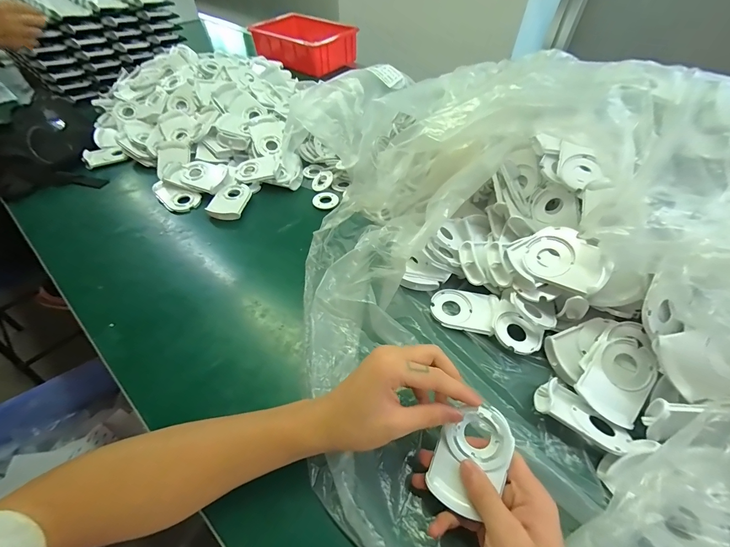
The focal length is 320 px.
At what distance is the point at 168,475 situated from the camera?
24.2cm

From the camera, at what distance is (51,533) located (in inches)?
8.86

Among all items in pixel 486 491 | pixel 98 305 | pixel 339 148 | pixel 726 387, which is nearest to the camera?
pixel 486 491

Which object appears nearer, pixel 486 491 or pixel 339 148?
pixel 486 491

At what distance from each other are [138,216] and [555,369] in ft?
2.13

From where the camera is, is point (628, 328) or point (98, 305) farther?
point (98, 305)

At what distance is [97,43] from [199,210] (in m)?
0.66

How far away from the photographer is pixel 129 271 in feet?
1.50

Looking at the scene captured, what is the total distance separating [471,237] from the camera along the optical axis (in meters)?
0.45

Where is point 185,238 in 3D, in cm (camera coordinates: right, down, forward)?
(-28.4, -5.5, 50.5)

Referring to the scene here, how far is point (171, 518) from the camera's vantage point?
0.25 m

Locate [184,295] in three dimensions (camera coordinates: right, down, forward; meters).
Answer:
(-0.244, 0.030, 0.431)

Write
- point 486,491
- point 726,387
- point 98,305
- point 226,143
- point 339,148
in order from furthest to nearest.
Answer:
point 226,143 → point 339,148 → point 98,305 → point 726,387 → point 486,491

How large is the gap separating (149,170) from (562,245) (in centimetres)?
72.5

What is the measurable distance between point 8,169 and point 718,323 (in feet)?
3.17

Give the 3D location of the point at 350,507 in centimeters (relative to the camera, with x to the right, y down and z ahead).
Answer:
(-1.2, 19.6, 26.6)

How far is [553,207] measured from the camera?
1.422 feet

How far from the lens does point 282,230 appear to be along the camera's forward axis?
51.7 cm

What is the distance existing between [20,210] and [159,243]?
0.846 ft

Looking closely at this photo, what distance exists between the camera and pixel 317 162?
62.8 centimetres

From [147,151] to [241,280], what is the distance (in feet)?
1.25

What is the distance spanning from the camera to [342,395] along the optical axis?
0.865 ft

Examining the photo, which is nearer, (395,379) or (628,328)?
(395,379)
